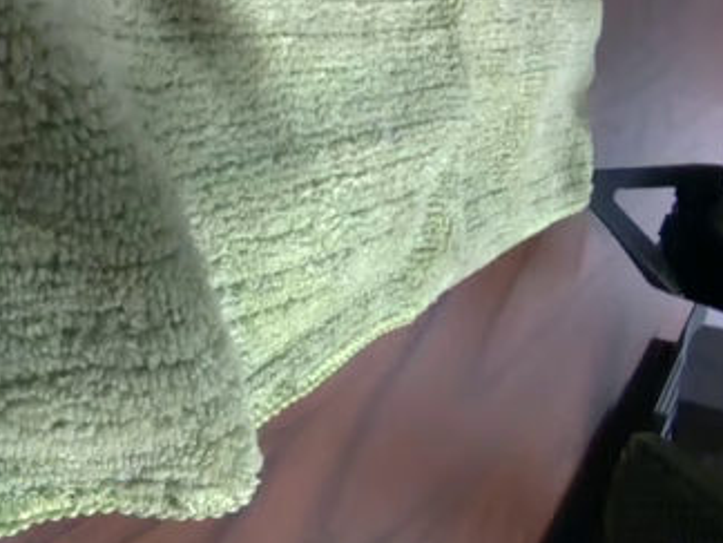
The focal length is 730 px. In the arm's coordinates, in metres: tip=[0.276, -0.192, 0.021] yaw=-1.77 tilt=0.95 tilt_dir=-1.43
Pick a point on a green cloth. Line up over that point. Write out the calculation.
Green cloth: pixel (230, 12)
Spot straight below the gripper: (151, 416)
Error right in the picture ~ 0.029 m
Error up in the picture ~ 0.061 m
Picture right, in the arm's axes = (cos(yaw), sin(yaw)) = (cos(-1.77), sin(-1.77)) = (-0.198, -0.980)
Picture up, in the arm's axes = (-sin(yaw), cos(yaw)) = (0.980, -0.198)
Move = error right * picture right + error up * picture up = 0.029 * (-0.198, -0.980) + 0.061 * (0.980, -0.198) = (0.054, -0.040) m
Target = tip + move = (0.276, -0.192) + (0.054, -0.040) = (0.330, -0.232) m
Distance to move = sqrt(0.054**2 + (-0.040)**2) = 0.067 m
Lined up before moving (within 0.02 m)? 0.067 >= 0.02, so no
